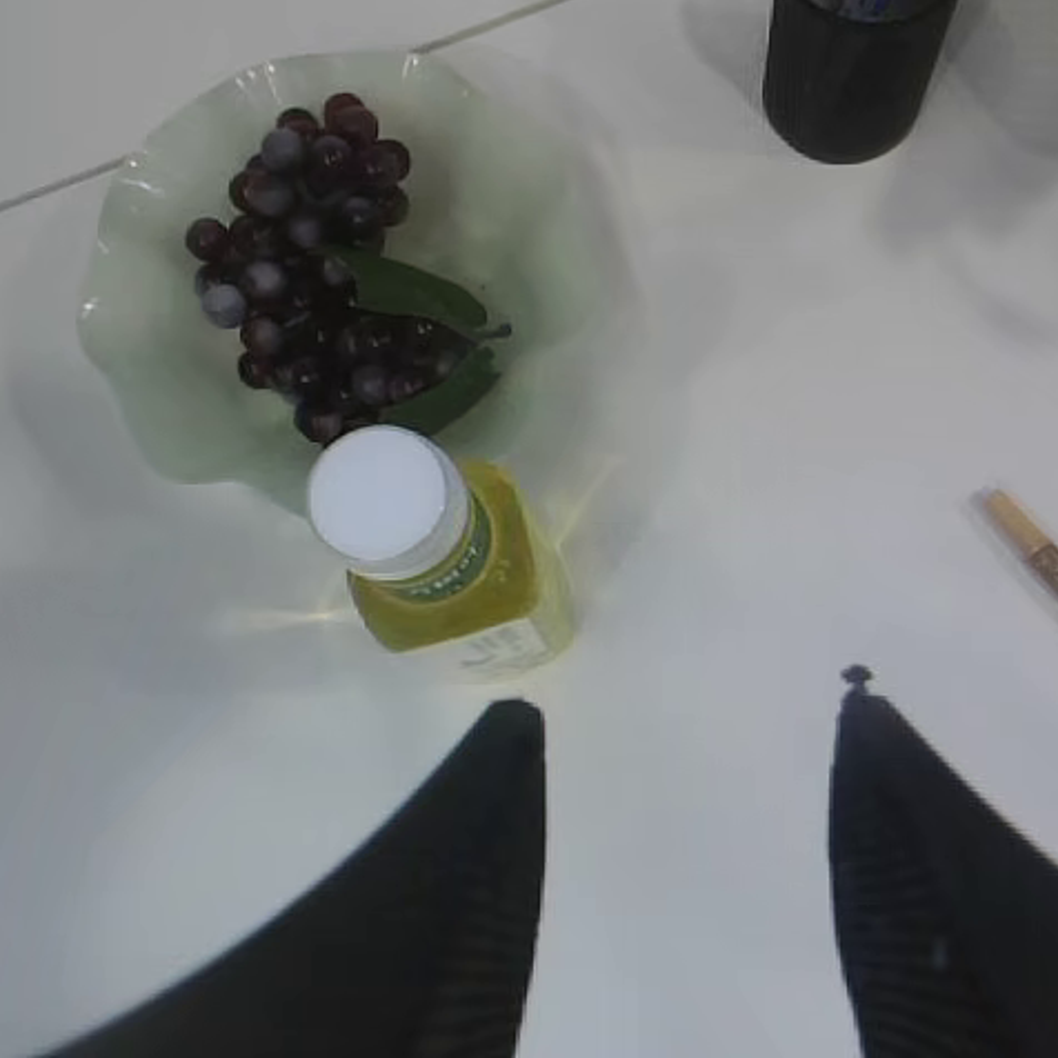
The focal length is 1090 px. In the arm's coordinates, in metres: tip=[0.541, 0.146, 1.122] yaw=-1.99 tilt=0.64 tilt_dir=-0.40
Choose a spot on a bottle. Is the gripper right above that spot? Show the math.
Bottle: pixel (456, 574)
Spot straight below the gripper: (686, 784)
Error right in the picture ≈ -0.069 m
Error up in the picture ≈ 0.060 m
Picture right, in the arm's axes = (cos(yaw), sin(yaw)) = (cos(-1.99), sin(-1.99)) = (-0.407, -0.913)
Picture up, in the arm's axes = (-sin(yaw), cos(yaw)) = (0.913, -0.407)
Move = error right × picture right + error up × picture up = -0.069 × (-0.407, -0.913) + 0.060 × (0.913, -0.407) = (0.083, 0.039) m
Goal = tip + move = (0.541, 0.146) + (0.083, 0.039) = (0.624, 0.185) m
Distance to move = √(0.083² + 0.039²) = 0.092 m
Lined up (within 0.02 m)? 0.092 ≥ 0.02, so no
